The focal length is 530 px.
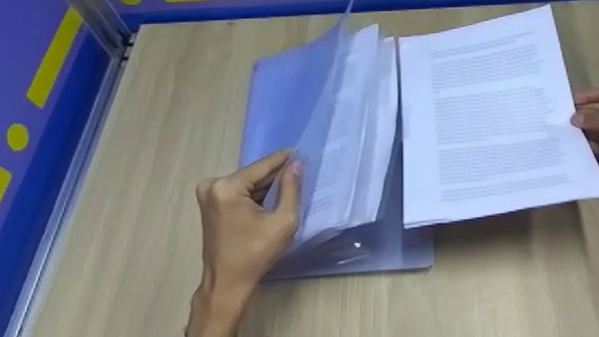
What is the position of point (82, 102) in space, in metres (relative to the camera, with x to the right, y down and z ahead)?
(-0.325, -0.106, 0.896)

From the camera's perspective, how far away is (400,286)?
61.3 centimetres

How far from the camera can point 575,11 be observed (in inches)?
28.63

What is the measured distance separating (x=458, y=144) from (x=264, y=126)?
0.262 metres

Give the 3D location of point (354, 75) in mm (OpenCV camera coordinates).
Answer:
(69, -117, 664)

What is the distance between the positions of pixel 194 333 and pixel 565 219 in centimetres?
41.5

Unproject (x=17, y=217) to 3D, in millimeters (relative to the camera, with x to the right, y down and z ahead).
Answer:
(-349, 57, 777)

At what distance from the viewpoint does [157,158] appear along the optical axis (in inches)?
30.37

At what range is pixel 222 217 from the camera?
0.472 m

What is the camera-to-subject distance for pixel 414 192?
580 mm

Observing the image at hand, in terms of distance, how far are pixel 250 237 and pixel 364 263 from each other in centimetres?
19.4

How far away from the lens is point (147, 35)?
0.896 meters

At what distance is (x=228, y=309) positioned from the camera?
0.476 metres

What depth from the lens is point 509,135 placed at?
59.0cm

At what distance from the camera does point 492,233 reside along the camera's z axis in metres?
0.602
